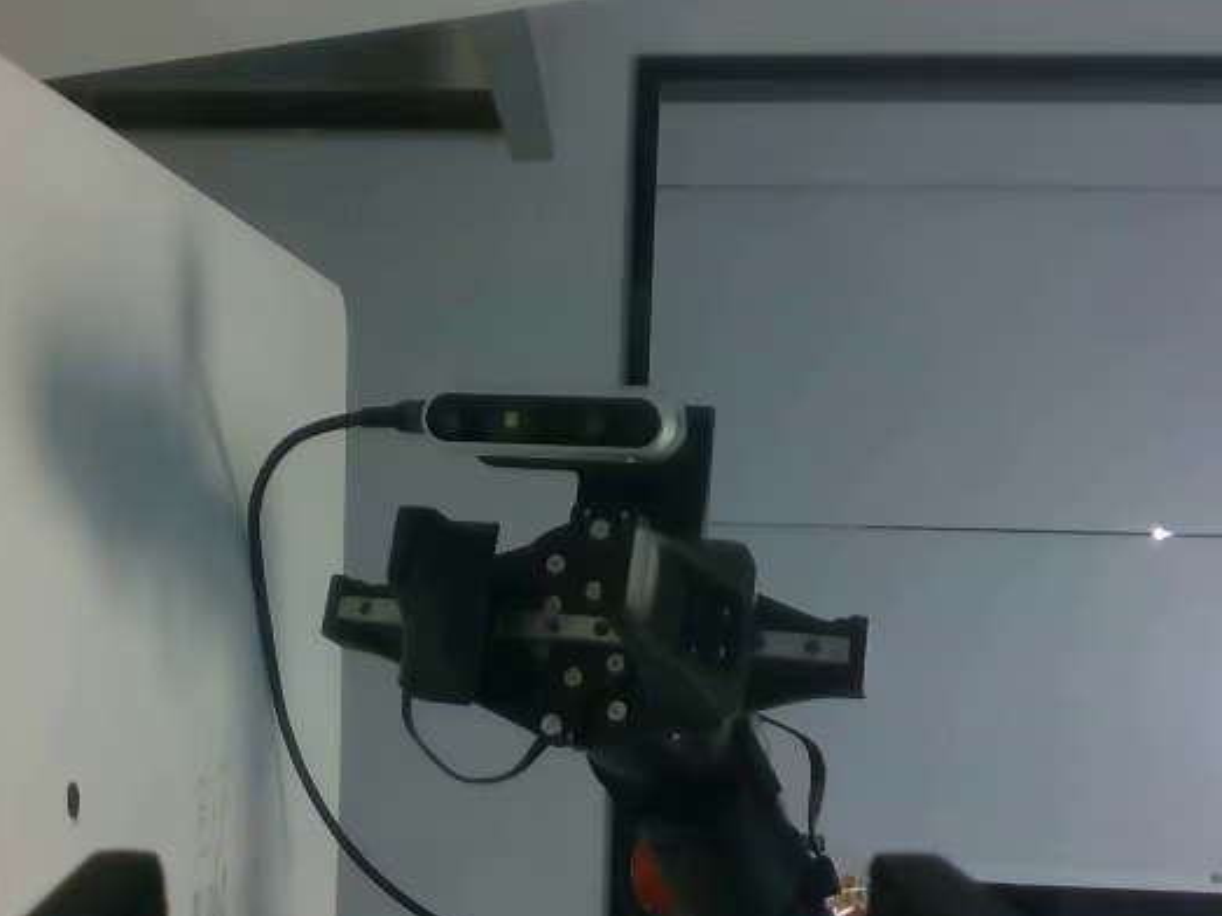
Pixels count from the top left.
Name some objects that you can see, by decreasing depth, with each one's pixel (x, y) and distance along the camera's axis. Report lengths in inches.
white cabinet: [1001, 316], 56.8 in
white cabinet: [1036, 709], 56.2 in

